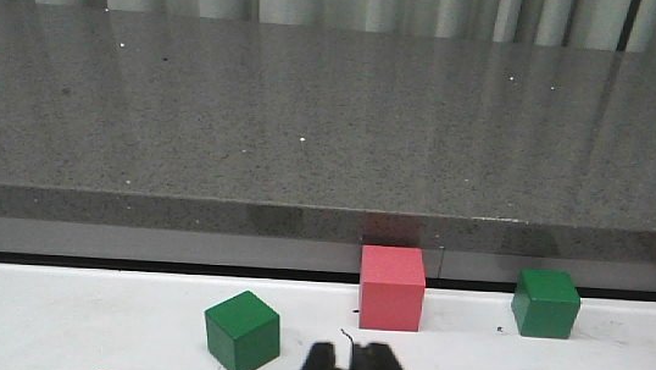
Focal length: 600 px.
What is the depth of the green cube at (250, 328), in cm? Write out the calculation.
True span: about 7.2 cm
Endpoints: (210, 351), (277, 314)
Span in the image = sqrt((277 - 210)^2 + (351 - 314)^2) = 77 px
Depth = focal length * true span / span in the image = 600 * 7.2 / 77 = 56.1 cm
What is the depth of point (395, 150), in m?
0.707
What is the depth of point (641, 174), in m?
0.701
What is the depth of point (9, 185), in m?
0.586
